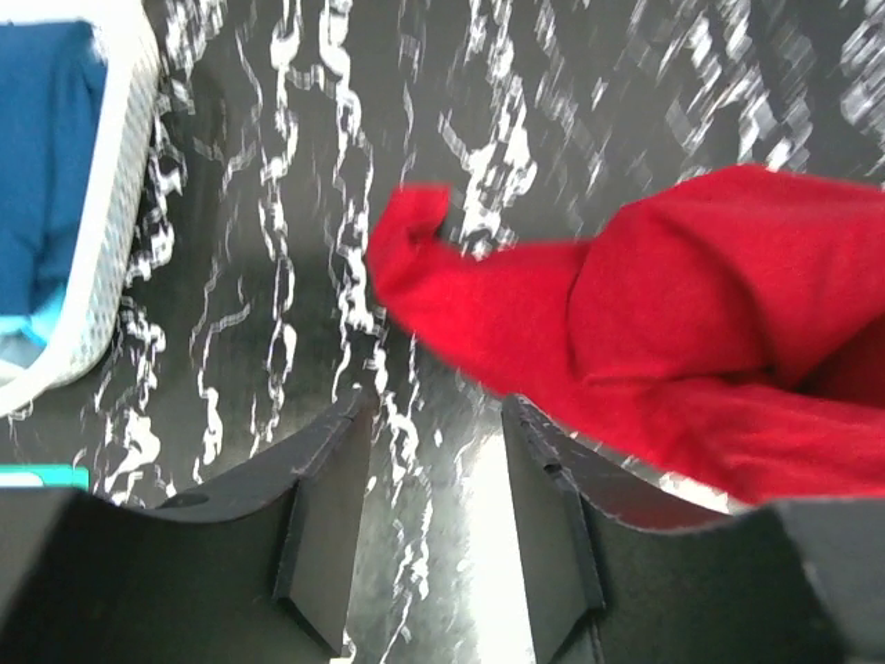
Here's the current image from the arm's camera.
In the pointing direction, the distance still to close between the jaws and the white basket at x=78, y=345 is 5.0 inches.
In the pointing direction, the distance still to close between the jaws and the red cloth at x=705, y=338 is 5.9 inches.
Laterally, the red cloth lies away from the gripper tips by 6.8 inches right.
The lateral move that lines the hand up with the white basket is 8.9 inches left.
